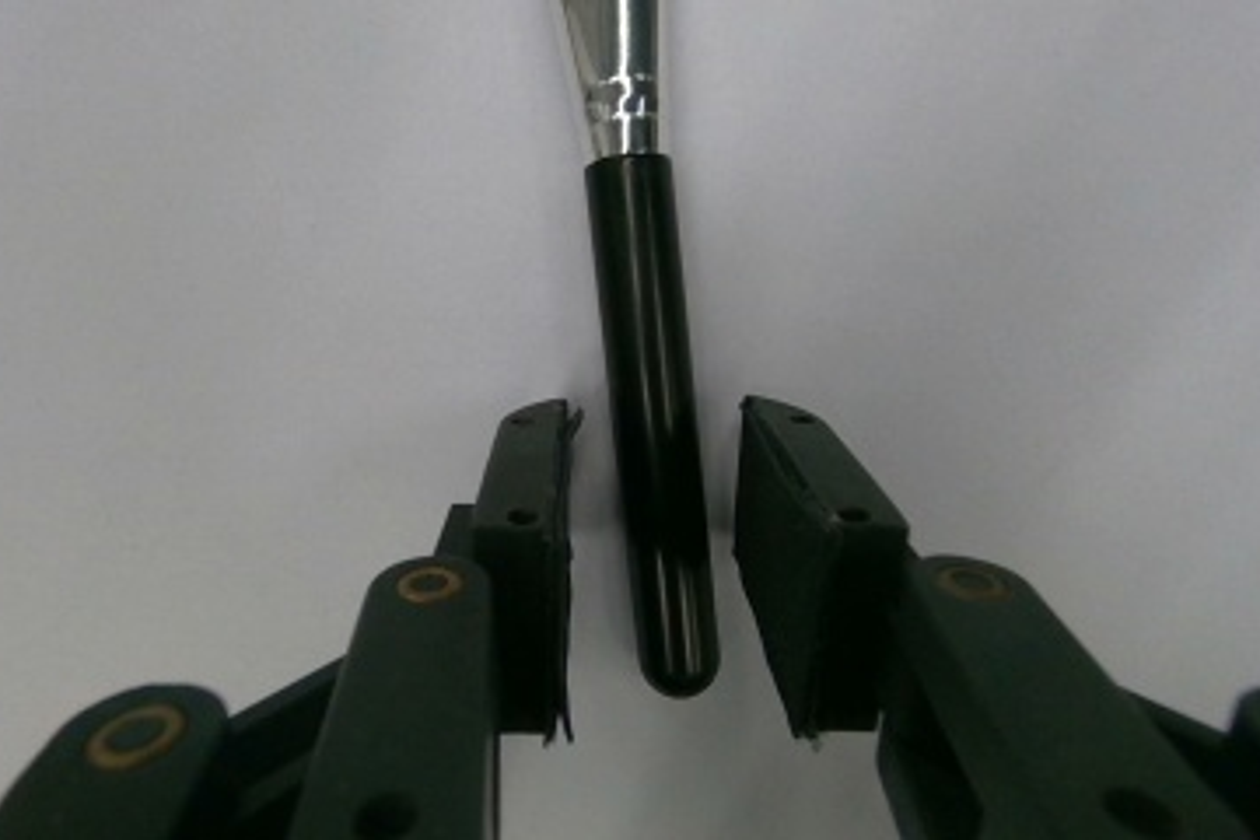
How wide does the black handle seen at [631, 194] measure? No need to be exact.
approx. 1 cm
